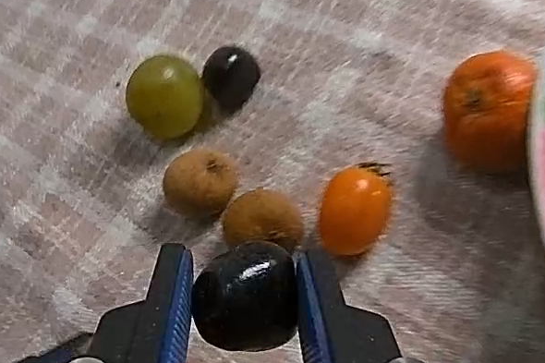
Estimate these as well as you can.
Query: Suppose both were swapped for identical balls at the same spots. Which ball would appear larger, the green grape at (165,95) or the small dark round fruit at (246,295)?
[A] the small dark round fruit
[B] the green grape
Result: [A]
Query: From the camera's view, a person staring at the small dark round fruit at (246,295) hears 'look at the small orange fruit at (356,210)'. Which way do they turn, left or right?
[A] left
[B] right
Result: [B]
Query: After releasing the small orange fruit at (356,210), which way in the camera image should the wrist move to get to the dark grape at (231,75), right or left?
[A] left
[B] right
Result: [A]
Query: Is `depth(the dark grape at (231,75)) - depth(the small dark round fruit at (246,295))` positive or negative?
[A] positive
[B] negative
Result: [A]
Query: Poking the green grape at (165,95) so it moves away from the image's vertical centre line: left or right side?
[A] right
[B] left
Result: [A]
